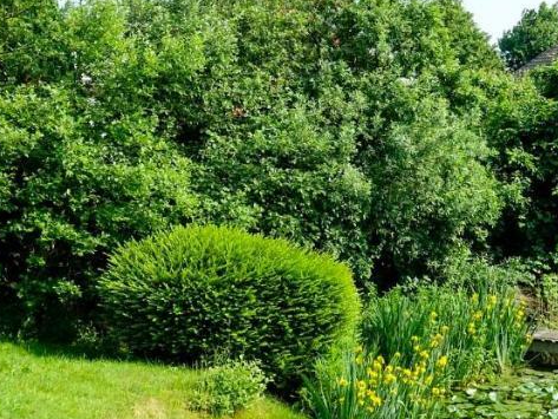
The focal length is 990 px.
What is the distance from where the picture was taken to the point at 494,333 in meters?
13.2

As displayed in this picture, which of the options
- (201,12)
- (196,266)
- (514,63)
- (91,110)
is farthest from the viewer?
(514,63)

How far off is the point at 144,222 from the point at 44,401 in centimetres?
377

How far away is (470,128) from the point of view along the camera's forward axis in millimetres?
16432

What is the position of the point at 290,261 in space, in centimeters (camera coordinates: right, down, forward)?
(13, 57, 1088)

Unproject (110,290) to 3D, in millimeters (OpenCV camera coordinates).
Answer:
(-1852, 893, 10808)

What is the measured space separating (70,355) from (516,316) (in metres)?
6.20

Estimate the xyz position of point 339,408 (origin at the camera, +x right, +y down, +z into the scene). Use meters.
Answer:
(0.57, 1.90, 9.47)

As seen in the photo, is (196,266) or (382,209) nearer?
(196,266)

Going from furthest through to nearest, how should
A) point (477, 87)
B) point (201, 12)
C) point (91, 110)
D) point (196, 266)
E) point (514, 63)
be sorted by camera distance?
1. point (514, 63)
2. point (477, 87)
3. point (201, 12)
4. point (91, 110)
5. point (196, 266)

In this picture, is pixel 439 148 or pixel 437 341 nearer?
pixel 437 341

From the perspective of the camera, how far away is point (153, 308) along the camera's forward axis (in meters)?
10.7

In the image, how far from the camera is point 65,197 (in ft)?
39.7

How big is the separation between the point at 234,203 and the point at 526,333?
15.0 ft

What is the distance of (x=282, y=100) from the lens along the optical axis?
46.7 ft

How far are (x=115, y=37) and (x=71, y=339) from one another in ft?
12.7

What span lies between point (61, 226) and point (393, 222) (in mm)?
4925

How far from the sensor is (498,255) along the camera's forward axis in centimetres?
1686

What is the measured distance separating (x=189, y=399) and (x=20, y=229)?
11.6ft

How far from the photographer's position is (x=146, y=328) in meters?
10.7

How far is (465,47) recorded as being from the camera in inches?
979

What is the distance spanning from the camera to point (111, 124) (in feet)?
41.1

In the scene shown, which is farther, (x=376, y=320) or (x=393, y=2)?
(x=393, y=2)
